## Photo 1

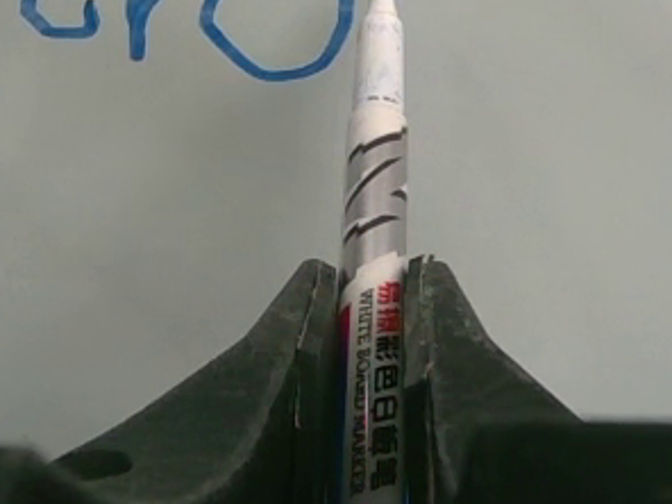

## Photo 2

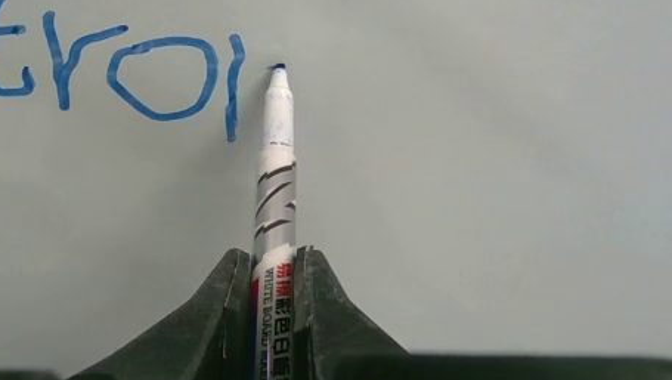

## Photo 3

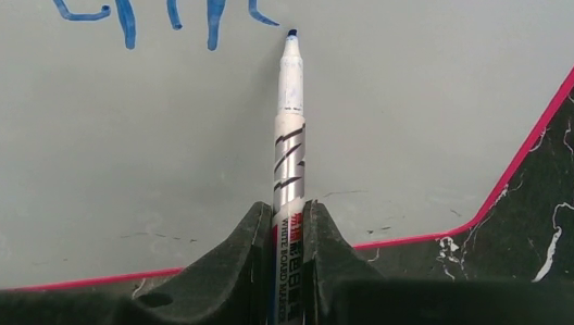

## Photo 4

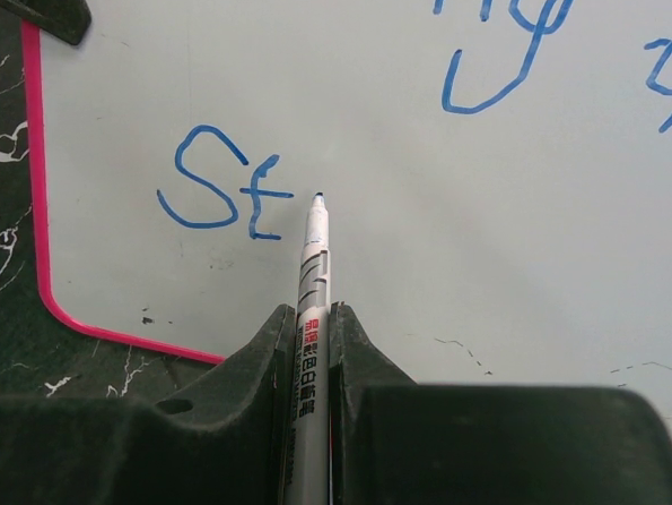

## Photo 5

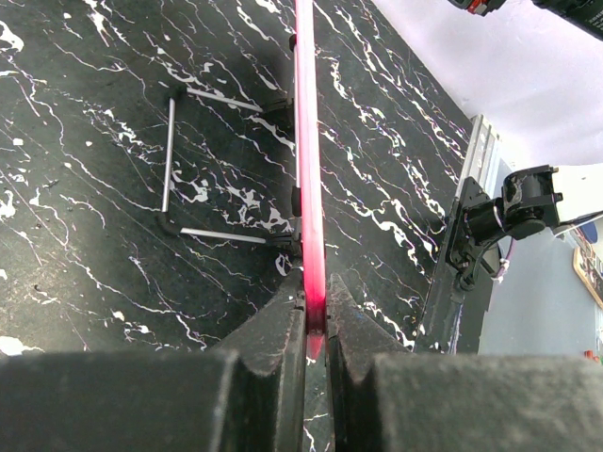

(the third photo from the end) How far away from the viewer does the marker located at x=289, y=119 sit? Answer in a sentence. In camera coordinates, the marker located at x=289, y=119 has a depth of 6 inches.
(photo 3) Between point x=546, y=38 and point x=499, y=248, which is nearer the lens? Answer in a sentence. When point x=499, y=248 and point x=546, y=38 are compared by distance to the camera, the closer is point x=546, y=38.
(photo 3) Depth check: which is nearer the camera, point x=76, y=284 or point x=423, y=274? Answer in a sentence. Between point x=76, y=284 and point x=423, y=274, the one closer to the camera is point x=76, y=284.
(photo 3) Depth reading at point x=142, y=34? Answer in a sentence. The z-distance from the camera to point x=142, y=34 is 6 inches.
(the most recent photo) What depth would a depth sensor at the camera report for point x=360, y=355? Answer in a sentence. From the lens, point x=360, y=355 is about 3 inches away.
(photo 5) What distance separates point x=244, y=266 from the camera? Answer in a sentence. In camera coordinates, point x=244, y=266 has a depth of 16 inches.
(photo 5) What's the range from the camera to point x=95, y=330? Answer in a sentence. The z-distance from the camera to point x=95, y=330 is 12 inches.
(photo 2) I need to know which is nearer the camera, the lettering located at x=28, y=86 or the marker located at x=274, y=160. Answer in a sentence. Of the lettering located at x=28, y=86 and the marker located at x=274, y=160, nearest the camera position is the marker.
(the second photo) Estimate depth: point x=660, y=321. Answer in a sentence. Along the camera's viewing axis, point x=660, y=321 is 12 inches out.
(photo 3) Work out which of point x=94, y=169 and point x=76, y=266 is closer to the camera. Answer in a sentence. Comparing point x=94, y=169 and point x=76, y=266, the smaller distance from the camera belongs to point x=94, y=169.
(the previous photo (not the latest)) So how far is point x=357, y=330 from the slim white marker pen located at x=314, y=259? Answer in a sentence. Measured point to point, point x=357, y=330 and the slim white marker pen located at x=314, y=259 are 2 inches apart.
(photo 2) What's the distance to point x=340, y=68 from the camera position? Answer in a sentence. The depth at point x=340, y=68 is 7 inches.
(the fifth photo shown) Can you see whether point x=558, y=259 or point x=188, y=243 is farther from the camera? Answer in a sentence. Depth comparison of point x=558, y=259 and point x=188, y=243: the farther is point x=558, y=259.
